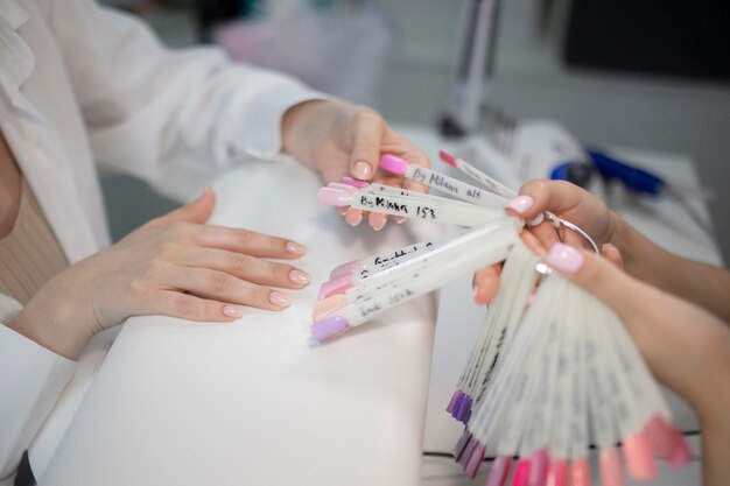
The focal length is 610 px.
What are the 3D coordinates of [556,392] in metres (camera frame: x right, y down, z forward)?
(0.10, 0.08, 0.33)

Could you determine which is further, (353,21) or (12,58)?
(353,21)

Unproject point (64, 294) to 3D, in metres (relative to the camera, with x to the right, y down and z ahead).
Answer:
(-0.23, 0.04, 0.47)

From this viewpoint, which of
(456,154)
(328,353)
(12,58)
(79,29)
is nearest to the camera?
(328,353)

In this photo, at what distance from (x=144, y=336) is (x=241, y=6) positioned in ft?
3.20

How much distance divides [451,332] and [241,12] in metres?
0.93

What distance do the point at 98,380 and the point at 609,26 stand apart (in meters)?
1.14

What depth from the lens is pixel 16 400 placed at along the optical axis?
433 millimetres

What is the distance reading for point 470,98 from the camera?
94cm

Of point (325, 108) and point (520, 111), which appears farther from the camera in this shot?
point (520, 111)

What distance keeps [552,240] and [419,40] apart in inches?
38.7

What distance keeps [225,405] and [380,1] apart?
108 cm

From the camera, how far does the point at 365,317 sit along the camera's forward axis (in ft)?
1.25

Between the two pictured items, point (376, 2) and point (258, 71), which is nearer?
point (258, 71)

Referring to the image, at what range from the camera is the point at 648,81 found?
1217 millimetres

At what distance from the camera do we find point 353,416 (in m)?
0.37

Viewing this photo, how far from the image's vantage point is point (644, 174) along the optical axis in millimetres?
768

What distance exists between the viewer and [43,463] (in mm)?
424

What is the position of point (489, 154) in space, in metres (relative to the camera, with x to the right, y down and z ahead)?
(0.16, -0.12, 0.81)

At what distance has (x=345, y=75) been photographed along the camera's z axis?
1.10 meters

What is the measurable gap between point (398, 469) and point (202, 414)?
4.7 inches

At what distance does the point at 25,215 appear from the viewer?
575mm

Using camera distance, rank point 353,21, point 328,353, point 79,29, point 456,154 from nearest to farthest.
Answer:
point 328,353, point 79,29, point 456,154, point 353,21
